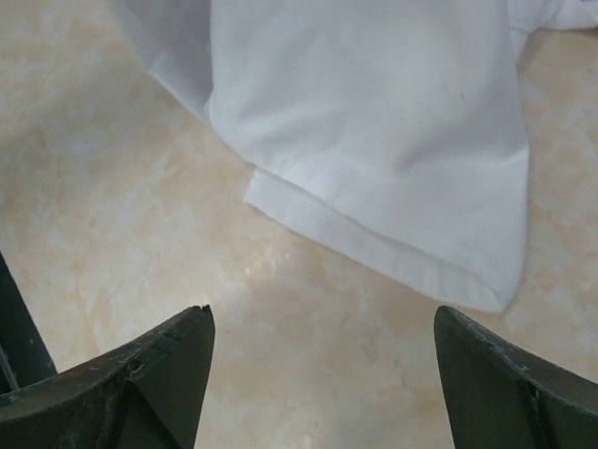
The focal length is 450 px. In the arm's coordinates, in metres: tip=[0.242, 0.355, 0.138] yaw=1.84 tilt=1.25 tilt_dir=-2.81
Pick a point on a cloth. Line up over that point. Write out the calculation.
Cloth: at (305, 70)
Going straight down, the gripper lands at: (359, 367)
Error right in the picture ≈ -0.021 m
Error up in the picture ≈ 0.155 m
Picture right, in the arm's axes = (cos(yaw), sin(yaw)) = (cos(1.84), sin(1.84)) = (-0.266, 0.964)
Picture up, in the arm's axes = (-sin(yaw), cos(yaw)) = (-0.964, -0.266)
Move = error right · picture right + error up · picture up = -0.021 · (-0.266, 0.964) + 0.155 · (-0.964, -0.266) = (-0.144, -0.061) m
Goal = tip + move = (0.242, 0.355) + (-0.144, -0.061) = (0.098, 0.294) m
Length of the move = √((-0.144)² + (-0.061)²) = 0.156 m
Lined up before the move (within 0.02 m)? 0.156 ≥ 0.02, so no
